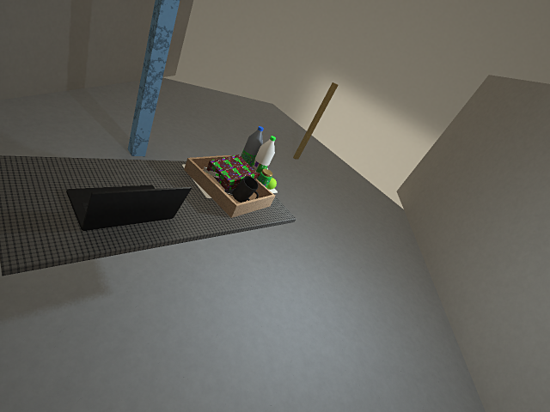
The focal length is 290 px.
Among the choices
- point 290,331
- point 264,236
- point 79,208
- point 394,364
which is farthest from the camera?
point 264,236

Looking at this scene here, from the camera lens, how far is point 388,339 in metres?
2.547

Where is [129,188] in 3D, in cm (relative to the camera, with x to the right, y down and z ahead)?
(-61.4, -7.4, 121.8)

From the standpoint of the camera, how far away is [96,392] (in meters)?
1.407

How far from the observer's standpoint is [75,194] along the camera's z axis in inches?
42.01

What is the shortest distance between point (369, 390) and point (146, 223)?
6.430 ft

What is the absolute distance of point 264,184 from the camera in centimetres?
162.4

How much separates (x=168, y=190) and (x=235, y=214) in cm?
41.3

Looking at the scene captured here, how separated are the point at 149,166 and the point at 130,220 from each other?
455 millimetres

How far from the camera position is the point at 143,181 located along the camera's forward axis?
1.311 m

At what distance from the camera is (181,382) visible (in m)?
1.598

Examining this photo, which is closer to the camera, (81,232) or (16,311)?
(81,232)

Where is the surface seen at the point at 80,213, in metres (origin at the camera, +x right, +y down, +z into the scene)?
(-0.681, 0.026, 1.010)

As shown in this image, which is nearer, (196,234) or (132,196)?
(132,196)

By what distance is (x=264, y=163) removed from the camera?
161.5 centimetres

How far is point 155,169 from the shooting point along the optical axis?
142.6cm

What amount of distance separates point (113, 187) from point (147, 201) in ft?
0.928
